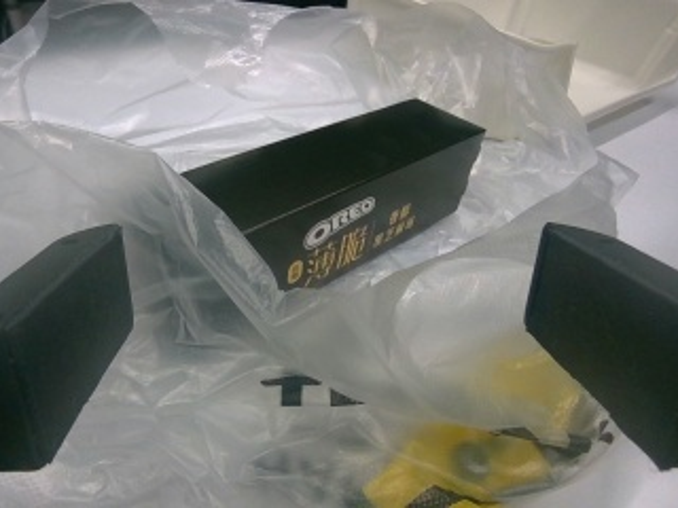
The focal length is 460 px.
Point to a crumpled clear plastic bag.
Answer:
[7, 159]

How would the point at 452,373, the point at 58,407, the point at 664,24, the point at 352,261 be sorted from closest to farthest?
the point at 58,407 < the point at 452,373 < the point at 352,261 < the point at 664,24

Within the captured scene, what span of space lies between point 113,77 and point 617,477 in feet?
0.953

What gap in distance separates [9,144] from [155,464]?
10.4 cm

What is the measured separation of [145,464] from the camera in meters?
0.140

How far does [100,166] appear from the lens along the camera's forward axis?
0.114 m

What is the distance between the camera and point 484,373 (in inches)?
5.02

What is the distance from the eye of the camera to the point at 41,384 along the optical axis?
0.062 m

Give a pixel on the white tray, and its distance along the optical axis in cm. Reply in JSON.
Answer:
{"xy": [630, 41], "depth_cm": 51.0}

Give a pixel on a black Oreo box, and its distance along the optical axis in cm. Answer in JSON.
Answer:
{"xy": [346, 195], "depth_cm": 19.0}

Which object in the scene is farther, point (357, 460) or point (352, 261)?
point (352, 261)

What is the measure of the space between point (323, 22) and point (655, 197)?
0.267 metres

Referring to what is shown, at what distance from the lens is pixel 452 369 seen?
0.402ft

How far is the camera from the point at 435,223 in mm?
264

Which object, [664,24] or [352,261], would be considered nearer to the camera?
[352,261]

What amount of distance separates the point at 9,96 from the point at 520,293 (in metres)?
0.218

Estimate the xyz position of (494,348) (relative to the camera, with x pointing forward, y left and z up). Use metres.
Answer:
(0.128, -0.042, -0.025)

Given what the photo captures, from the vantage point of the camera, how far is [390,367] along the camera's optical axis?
4.59 inches

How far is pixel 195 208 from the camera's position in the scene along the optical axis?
0.361 feet

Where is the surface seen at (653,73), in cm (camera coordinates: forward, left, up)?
(49.9, -32.0, 18.5)
